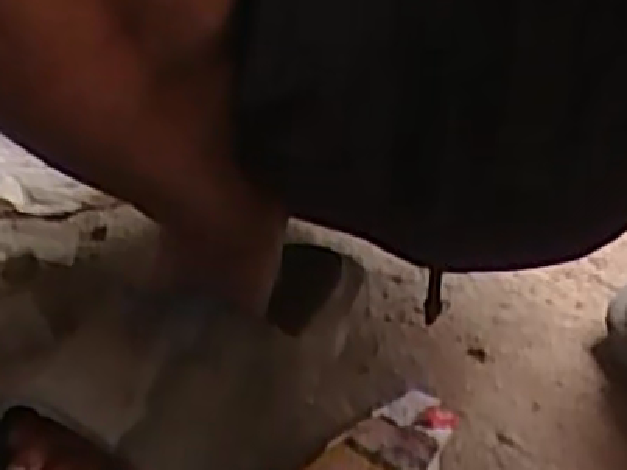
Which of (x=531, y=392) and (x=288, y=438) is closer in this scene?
(x=288, y=438)

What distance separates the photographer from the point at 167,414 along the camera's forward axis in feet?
1.515

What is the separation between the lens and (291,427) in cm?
52.7

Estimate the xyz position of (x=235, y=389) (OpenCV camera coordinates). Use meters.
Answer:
(-0.037, 0.074, 0.494)

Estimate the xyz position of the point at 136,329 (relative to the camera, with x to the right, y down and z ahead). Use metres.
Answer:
(-0.090, 0.048, 0.521)

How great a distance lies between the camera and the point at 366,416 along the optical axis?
556mm

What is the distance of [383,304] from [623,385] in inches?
6.11

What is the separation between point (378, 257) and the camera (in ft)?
2.311

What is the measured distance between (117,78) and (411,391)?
314 millimetres

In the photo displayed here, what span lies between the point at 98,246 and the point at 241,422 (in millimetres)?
266

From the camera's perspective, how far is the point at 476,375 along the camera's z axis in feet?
1.962

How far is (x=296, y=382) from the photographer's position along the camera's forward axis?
21.27 inches

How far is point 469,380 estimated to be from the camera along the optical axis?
0.591 metres

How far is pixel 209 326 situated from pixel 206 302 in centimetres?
1.4

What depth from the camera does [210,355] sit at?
0.484 meters

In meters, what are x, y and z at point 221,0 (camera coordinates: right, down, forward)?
(-0.028, -0.071, 0.314)

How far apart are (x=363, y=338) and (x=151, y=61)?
33.8 centimetres

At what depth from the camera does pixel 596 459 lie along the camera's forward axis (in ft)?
1.761

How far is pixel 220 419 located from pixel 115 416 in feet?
0.160
